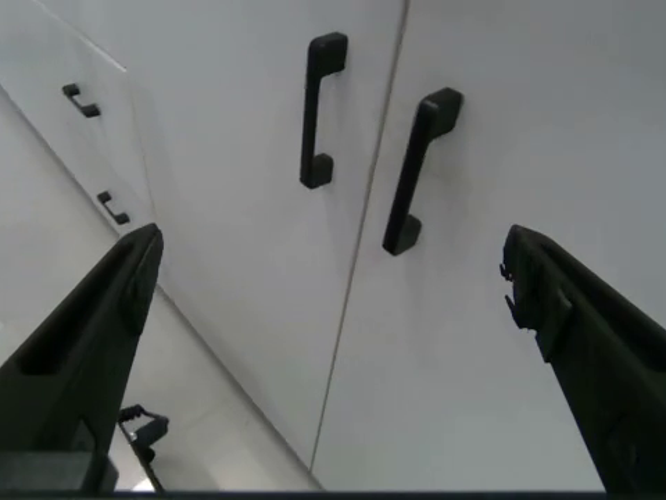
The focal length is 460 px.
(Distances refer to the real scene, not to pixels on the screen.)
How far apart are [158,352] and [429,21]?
32.04 inches

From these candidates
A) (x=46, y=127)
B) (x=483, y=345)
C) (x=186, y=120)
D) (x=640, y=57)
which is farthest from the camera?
(x=46, y=127)

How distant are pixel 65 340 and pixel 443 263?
21.5 centimetres

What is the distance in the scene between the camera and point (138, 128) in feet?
1.939

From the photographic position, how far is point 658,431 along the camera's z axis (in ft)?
0.230

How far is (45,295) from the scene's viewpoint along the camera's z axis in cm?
91.8

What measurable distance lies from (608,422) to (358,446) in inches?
16.90

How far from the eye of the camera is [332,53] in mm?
252

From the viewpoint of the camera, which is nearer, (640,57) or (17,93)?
(640,57)

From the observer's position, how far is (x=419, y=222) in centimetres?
27.0

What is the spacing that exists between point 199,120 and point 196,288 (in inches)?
12.85

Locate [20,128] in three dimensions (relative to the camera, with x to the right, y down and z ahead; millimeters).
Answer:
(-958, -372, 1306)

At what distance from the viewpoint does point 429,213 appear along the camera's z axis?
260 millimetres

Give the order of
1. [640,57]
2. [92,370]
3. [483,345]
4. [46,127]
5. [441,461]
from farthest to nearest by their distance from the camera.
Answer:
[46,127], [441,461], [483,345], [640,57], [92,370]

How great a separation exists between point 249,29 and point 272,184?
12.2 cm

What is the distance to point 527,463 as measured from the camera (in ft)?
0.911

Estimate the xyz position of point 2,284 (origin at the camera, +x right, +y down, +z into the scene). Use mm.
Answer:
(-723, 74, 929)

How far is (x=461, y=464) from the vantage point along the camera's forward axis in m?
0.335

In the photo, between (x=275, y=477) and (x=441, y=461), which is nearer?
(x=441, y=461)

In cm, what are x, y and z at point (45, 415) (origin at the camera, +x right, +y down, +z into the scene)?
(-4.4, 2.6, 6.6)

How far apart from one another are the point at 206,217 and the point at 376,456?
0.330 meters

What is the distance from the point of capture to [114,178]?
30.83 inches

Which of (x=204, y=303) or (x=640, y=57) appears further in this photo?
(x=204, y=303)
